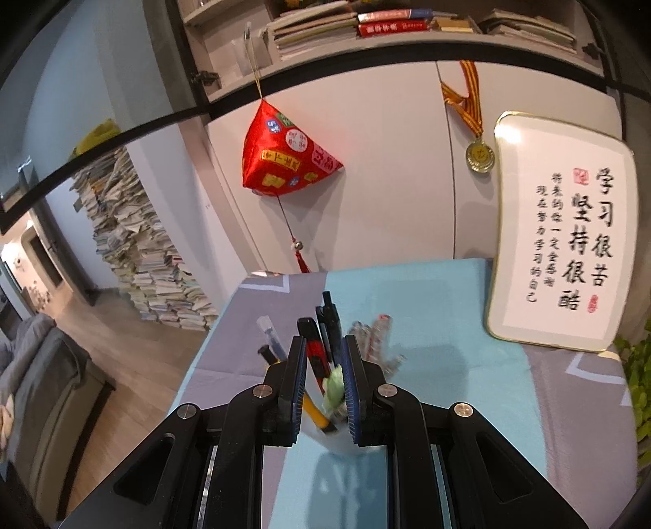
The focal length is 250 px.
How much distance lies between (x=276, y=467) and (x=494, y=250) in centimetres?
62.4

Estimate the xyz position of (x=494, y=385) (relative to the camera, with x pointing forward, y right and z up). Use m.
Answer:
(0.190, 0.170, -0.107)

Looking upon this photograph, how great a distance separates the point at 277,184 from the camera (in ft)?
1.335

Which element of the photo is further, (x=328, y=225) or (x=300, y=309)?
(x=328, y=225)

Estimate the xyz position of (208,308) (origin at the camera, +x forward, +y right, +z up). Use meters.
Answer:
(1.004, -0.502, -0.133)

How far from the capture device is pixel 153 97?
328 mm

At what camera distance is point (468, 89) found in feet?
1.007

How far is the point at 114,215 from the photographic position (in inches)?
31.56

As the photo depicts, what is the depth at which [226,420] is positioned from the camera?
0.200 feet

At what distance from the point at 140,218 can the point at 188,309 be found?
1.614 ft

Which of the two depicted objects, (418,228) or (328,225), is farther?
(328,225)

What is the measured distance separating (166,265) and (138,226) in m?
0.209

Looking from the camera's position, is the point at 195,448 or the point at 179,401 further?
the point at 179,401

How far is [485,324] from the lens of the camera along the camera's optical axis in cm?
24.7

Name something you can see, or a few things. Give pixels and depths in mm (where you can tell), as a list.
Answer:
- plant [638,367]
- green pen [333,385]: 158 mm
- framed calligraphy board [562,264]
- red ornament [284,162]: 385 mm
- medal [479,156]: 380 mm

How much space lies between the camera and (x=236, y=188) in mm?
571

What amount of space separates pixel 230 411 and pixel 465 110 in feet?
1.750

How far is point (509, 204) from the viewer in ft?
0.616
